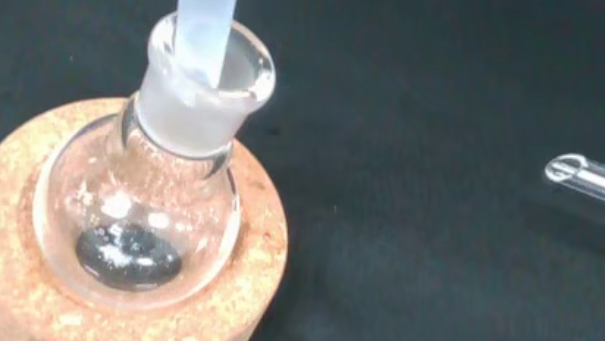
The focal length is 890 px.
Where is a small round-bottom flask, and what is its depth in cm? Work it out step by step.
Position in the image: (135, 199)
Edge pixels: (68, 140), (232, 181)
Size in the image = sqrt((232 - 68)^2 + (181 - 140)^2) = 169 px
Real size ≈ 4.1 cm
Depth = focal length * real size / size in the image = 890 * 4.1 / 169 = 21.6 cm
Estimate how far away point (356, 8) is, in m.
0.340
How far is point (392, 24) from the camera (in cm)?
34.2
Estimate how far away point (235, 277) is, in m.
0.228
